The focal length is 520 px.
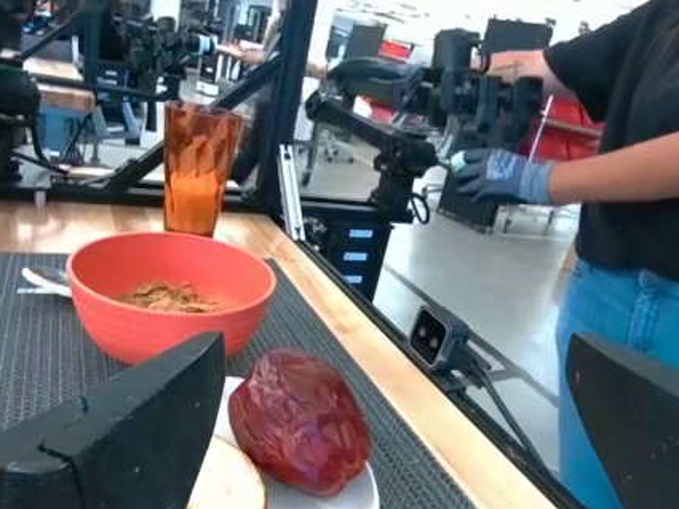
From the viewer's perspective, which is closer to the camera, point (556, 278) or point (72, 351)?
point (72, 351)

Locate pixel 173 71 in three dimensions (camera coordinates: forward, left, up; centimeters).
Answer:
(177.2, 55.9, 61.9)

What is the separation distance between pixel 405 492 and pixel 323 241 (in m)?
0.59

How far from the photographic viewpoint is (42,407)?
1.097ft

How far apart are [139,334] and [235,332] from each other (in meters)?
0.07

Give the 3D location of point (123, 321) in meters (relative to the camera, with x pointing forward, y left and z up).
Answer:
(0.339, 0.140, -0.044)

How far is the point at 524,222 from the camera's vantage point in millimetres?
4938

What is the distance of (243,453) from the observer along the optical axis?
292mm

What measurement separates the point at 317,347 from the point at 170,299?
13.7cm

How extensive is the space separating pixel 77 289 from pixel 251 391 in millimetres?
142

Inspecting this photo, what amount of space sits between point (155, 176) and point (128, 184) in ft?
0.16

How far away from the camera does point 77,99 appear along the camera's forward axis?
5.138 feet

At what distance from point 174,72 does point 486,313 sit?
2012 millimetres

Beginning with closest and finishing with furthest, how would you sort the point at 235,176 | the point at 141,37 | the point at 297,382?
the point at 297,382 < the point at 235,176 < the point at 141,37

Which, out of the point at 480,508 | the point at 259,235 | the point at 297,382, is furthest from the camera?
the point at 259,235

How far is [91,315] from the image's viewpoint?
35.0 cm

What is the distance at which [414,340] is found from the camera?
489mm

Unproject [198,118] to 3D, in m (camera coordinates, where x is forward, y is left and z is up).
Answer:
(0.610, 0.163, 0.158)

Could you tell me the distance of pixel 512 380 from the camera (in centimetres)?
226.2

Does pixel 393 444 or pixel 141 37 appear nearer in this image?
pixel 393 444

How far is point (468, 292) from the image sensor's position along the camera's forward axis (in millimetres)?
3126

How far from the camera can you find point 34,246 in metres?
0.55
